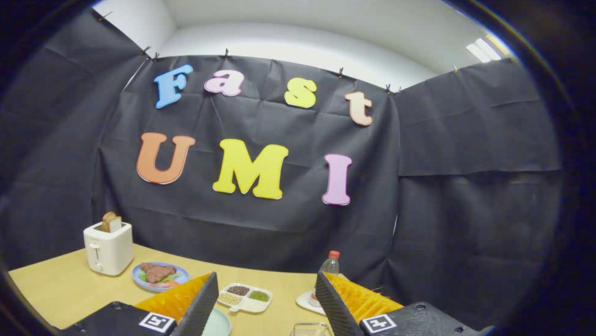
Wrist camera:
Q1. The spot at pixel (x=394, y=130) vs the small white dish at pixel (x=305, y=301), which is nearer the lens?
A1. small white dish at pixel (x=305, y=301)

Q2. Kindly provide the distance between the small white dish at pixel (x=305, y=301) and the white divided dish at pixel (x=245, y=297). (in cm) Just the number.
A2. 18.8

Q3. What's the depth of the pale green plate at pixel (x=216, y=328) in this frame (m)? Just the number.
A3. 0.256

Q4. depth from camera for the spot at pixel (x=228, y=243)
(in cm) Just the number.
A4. 80.9

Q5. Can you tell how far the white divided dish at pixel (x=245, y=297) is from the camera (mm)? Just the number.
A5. 431

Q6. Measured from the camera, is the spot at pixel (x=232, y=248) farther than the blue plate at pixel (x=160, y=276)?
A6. Yes.

